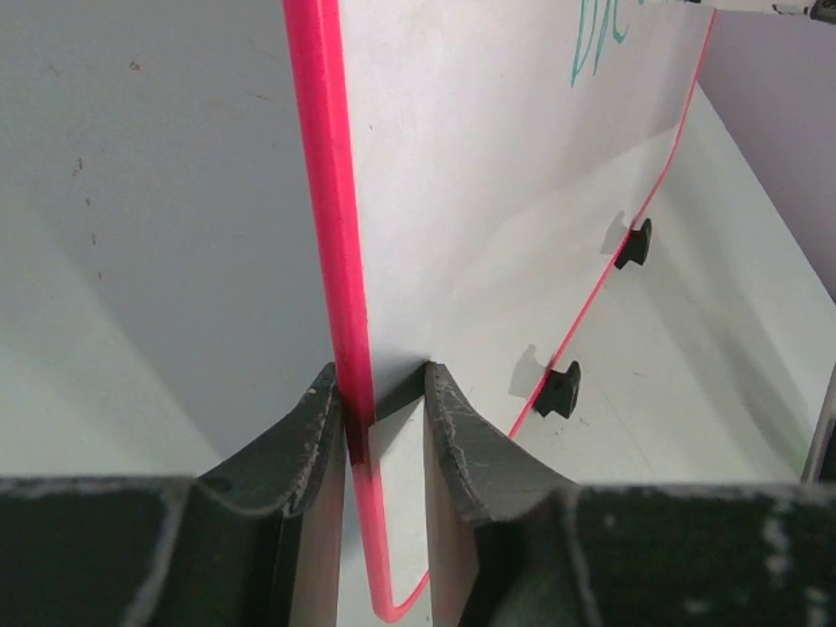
Gripper needs to go left or right to reach the whiteboard at pixel (492, 91)? Answer in JSON.
Answer:
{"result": "right"}
How far must I push the gripper forward so the fingertips line up with the whiteboard at pixel (492, 91)? I need it in millimetres. Roughly is fine. Answer in JSON.
Answer:
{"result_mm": 37}
